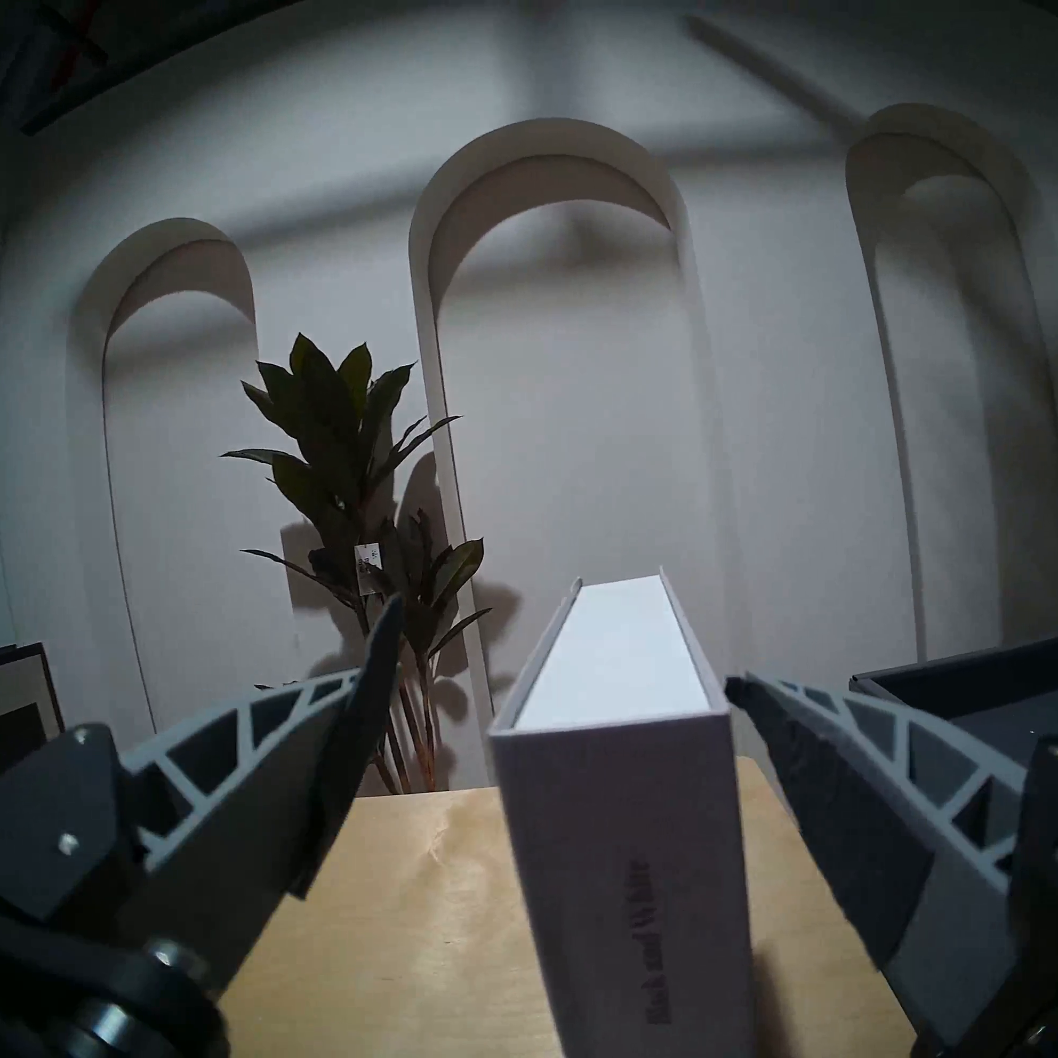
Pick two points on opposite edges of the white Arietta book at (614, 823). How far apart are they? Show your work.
Actual size ≈ 3.8 cm
Opposite edges: (510, 835), (739, 810)
Apparent size = √((739 - 510)² + (835 - 810)²) = 230 px
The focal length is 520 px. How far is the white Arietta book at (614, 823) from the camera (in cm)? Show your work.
Distance from the camera = focal length · actual size / apparent size = 520 · 3.8 / 230 = 8.6 cm
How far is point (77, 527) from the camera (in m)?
1.479
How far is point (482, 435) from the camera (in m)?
1.622
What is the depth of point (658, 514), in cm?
160.4
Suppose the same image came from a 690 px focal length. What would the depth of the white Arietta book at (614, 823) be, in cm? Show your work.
Distance from the camera = focal length · actual size / apparent size = 690 · 3.8 / 230 = 11.4 cm
